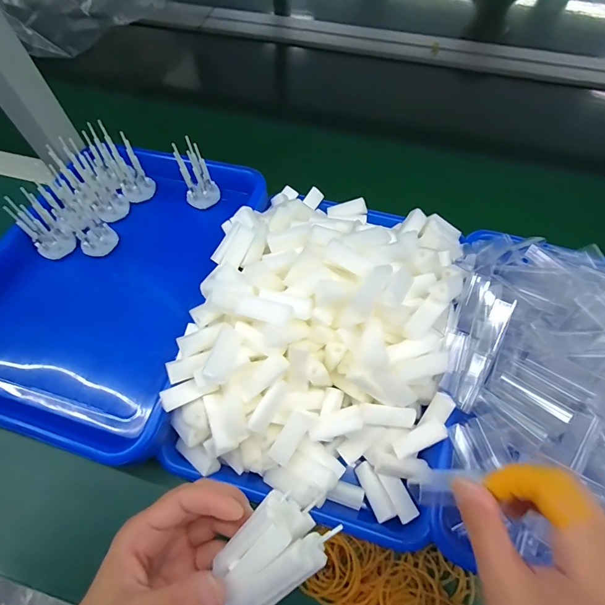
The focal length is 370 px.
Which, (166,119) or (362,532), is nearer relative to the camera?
(362,532)

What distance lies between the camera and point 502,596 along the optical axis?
192 millimetres

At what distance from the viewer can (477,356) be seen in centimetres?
32.6

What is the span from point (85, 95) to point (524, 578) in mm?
1082

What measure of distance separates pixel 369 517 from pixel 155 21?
3.227 ft

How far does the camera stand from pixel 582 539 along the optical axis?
17.6cm

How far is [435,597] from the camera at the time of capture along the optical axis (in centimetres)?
28.6

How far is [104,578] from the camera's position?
0.218 m

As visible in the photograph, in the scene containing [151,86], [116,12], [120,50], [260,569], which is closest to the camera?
[260,569]

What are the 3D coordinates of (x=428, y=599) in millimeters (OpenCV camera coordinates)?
(98, 232, 287)

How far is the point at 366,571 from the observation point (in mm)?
290

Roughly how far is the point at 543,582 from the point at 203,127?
136.8 centimetres

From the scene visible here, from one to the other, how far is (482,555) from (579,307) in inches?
9.33

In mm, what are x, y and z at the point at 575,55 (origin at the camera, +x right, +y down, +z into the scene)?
(1208, -1093, 1623)

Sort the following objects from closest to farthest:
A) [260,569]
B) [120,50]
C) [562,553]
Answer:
[562,553], [260,569], [120,50]

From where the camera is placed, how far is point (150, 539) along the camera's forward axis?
0.756 feet

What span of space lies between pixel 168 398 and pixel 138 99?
38.26 inches

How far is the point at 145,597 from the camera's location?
204 millimetres

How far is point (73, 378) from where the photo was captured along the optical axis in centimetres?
46.7

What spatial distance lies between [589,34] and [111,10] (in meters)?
1.911

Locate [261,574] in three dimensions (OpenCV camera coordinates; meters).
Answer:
(-0.022, 0.149, 0.202)

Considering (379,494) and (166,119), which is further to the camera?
(166,119)

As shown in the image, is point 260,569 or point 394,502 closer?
point 260,569
